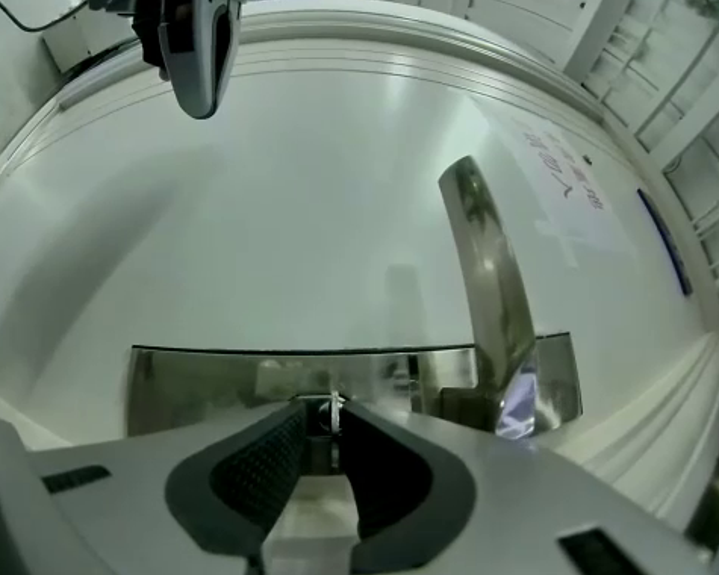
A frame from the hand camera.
pixel of the plate: column 215, row 383
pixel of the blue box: can't see any blue box
Distance (point column 389, row 235, point column 453, row 347): 0.093m
point column 327, row 323 camera range: 0.141m
